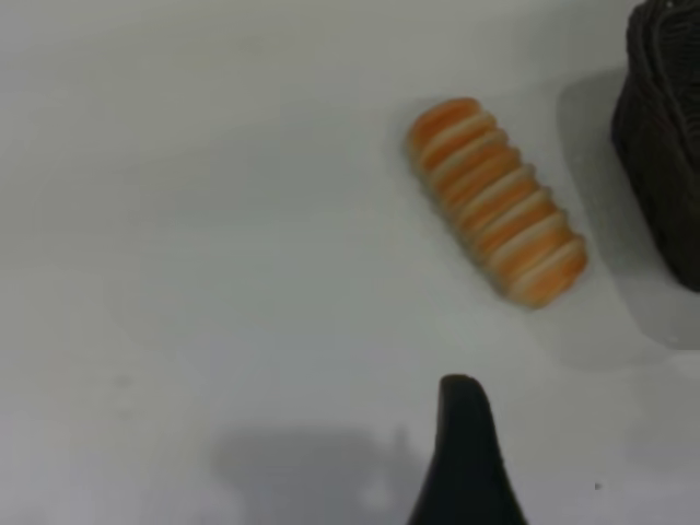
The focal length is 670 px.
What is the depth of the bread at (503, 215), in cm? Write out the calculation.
Physical size: about 14.6 cm
Endpoints: (425, 111), (561, 293)
Size in pixels = sqrt((561 - 425)^2 + (293 - 111)^2) = 227 px
Depth = focal length * physical size / size in pixels = 670 * 14.6 / 227 = 43.1 cm
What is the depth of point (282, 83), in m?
0.477
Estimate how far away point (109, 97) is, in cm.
46.8
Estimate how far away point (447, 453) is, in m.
0.101
